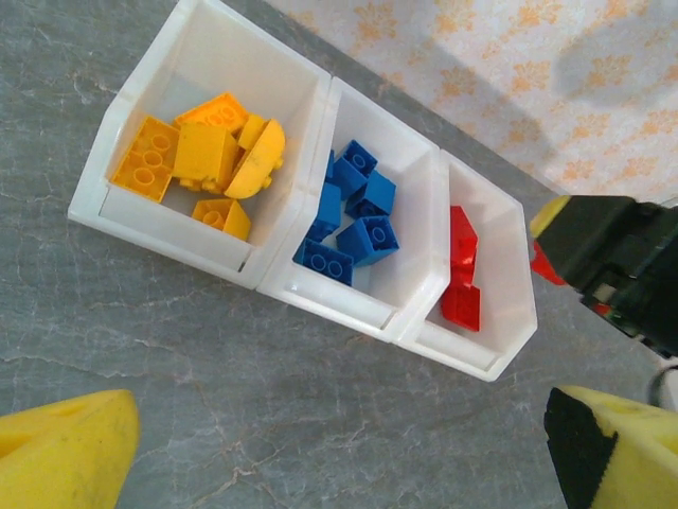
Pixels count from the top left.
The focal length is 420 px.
Is the blue brick @ <375, 198> on the gripper's right or left side?
Right
In the direction the fingers point, how far is the blue lego @ <368, 239> ahead of the jaws? A rough figure will do.
240 mm
How far into the scene is the blue brick @ <375, 198>, counting from the camera? A rough figure will do.
379 mm
Which side would I find the blue lego @ <368, 239> on relative to my fingers, left or right?
Right
